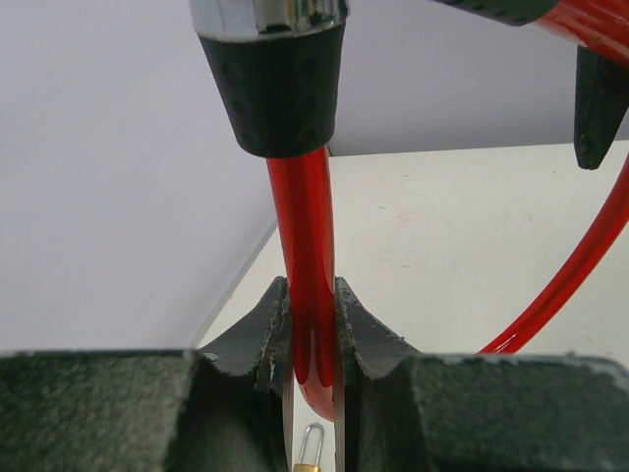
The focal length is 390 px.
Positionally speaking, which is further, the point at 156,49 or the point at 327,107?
the point at 156,49

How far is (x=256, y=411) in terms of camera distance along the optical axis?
6.3 cm

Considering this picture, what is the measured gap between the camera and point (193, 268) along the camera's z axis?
64.2 cm

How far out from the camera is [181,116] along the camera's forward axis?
605mm

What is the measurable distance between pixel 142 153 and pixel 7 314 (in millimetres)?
261

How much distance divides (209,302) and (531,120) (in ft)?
2.135

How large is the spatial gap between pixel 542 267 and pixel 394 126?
0.435 metres

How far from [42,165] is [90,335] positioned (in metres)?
0.224

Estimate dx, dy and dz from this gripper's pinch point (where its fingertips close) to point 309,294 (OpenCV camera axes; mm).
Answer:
(-2, -3, -45)

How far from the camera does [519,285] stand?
48.3 cm

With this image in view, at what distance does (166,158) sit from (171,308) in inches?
9.21

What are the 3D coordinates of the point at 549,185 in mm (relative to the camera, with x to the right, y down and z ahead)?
(356, -83, 579)

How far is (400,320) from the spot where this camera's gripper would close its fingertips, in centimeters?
39.2

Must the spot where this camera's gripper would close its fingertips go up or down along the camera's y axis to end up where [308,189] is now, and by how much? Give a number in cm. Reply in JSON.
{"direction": "up", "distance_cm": 2.9}

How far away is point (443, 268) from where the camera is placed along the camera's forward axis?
21.47 inches

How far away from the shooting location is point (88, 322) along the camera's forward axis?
1.661 ft

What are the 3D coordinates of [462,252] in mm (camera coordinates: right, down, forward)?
(212, 18, 554)

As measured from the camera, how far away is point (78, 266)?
1.610ft

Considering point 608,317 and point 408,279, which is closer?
point 608,317

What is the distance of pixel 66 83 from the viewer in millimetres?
467

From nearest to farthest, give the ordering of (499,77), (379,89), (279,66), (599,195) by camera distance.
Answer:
1. (279,66)
2. (599,195)
3. (499,77)
4. (379,89)

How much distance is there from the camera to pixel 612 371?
33 millimetres

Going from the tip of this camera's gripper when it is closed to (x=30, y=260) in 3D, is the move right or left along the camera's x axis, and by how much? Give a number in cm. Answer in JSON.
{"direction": "left", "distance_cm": 33.3}

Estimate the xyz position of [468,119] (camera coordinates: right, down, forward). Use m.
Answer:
(0.291, -0.228, 0.726)

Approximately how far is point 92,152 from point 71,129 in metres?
0.036

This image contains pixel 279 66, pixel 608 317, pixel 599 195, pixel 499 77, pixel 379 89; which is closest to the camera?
pixel 279 66

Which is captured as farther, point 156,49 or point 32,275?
point 156,49
